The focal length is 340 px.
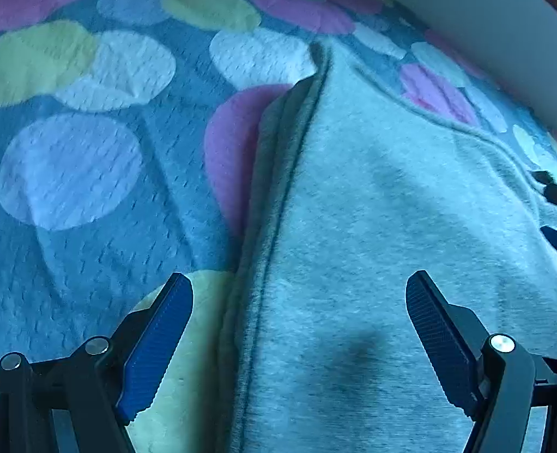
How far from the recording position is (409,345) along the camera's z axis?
0.388ft

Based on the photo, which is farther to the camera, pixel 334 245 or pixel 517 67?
pixel 517 67

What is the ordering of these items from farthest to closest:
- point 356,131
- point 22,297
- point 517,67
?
point 517,67
point 356,131
point 22,297

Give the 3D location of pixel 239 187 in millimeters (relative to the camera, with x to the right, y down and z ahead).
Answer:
(-19, -19, 163)

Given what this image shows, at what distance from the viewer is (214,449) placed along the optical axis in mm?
93

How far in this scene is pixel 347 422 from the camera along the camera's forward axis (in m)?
0.101

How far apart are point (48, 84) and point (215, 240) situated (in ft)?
0.472

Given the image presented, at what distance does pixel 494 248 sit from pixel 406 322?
8.0 cm

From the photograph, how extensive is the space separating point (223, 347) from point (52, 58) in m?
0.208

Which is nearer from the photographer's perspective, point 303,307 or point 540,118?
point 303,307

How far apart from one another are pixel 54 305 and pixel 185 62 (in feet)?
0.583

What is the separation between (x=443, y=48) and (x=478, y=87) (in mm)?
98

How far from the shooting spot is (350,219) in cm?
14.3

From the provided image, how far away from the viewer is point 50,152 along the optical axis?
0.436 ft

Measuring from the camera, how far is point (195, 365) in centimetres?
10.9

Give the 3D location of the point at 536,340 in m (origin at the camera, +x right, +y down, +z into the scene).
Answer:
(0.132, 0.065, 0.128)

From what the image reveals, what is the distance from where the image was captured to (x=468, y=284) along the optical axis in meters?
0.138

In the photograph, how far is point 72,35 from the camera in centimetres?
18.1

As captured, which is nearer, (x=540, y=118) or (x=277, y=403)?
(x=277, y=403)

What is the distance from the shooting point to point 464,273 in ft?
0.465

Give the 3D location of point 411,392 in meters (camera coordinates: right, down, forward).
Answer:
(0.050, 0.065, 0.110)

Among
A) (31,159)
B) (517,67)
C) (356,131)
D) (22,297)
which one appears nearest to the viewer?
(22,297)

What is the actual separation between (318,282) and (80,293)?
0.090m
